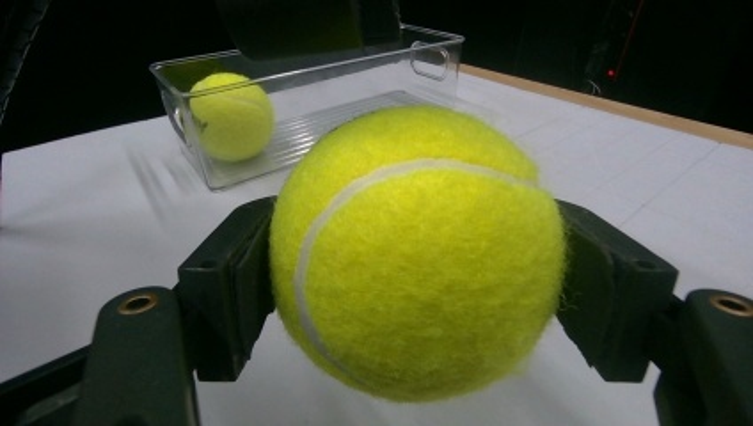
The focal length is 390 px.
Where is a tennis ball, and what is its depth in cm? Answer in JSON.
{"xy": [416, 235], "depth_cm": 5.6}
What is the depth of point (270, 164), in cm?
29.2
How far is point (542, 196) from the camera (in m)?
0.065
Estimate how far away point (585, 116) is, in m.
0.379
